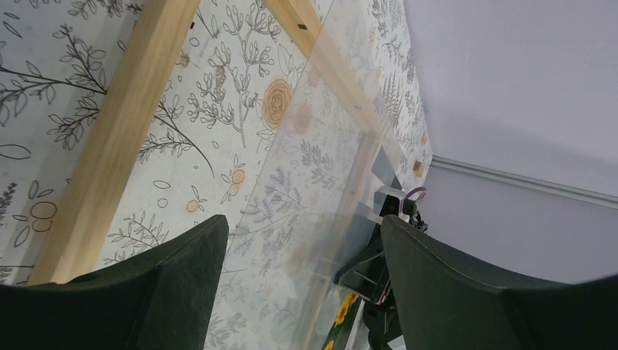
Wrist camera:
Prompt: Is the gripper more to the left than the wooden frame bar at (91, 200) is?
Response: no

